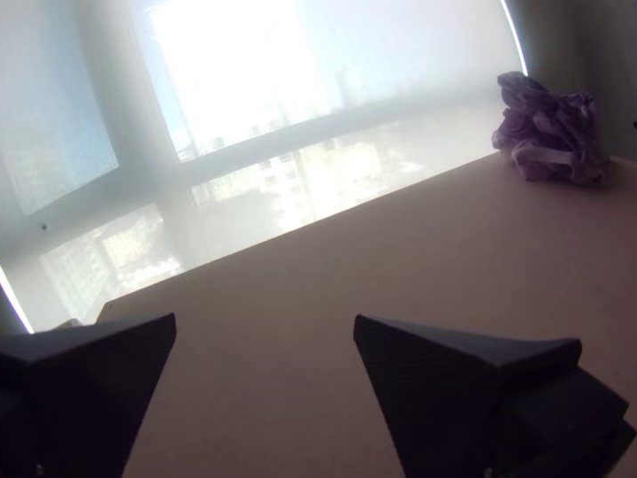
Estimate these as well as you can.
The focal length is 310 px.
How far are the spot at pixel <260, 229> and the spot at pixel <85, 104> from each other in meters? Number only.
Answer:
0.519
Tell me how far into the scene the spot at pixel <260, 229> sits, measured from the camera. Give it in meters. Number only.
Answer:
0.706
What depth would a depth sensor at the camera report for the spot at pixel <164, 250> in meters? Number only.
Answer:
0.639
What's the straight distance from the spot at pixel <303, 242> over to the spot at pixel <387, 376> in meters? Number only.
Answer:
0.376
